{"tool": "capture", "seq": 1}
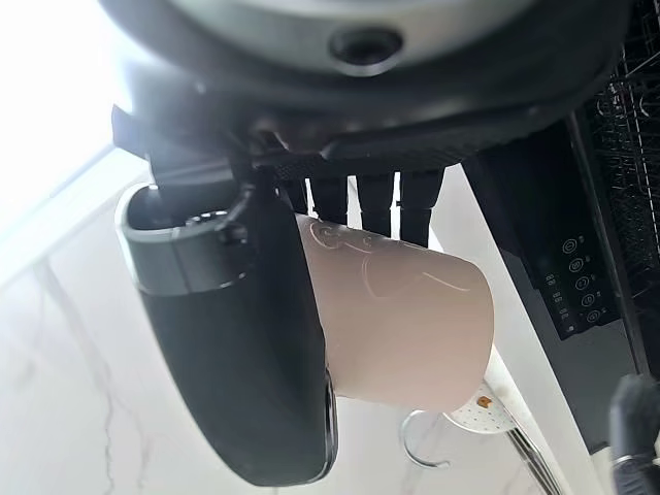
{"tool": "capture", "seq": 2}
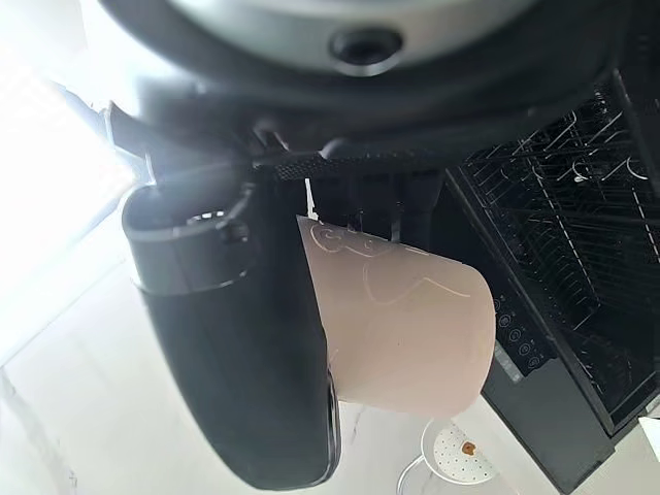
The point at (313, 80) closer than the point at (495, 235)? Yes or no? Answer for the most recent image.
Yes.

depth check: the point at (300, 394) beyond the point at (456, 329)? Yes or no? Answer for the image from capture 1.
No.

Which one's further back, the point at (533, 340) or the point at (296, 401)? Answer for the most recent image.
The point at (533, 340).

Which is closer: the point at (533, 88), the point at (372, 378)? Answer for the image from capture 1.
The point at (533, 88).

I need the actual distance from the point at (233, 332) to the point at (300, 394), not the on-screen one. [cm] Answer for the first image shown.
~2.3 cm.

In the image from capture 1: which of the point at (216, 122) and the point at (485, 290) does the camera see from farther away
The point at (485, 290).

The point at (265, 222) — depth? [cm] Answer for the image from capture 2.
~6.0 cm.

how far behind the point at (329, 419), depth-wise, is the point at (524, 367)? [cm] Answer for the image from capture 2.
~29.0 cm.

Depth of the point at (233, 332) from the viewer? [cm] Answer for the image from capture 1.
~6.2 cm.

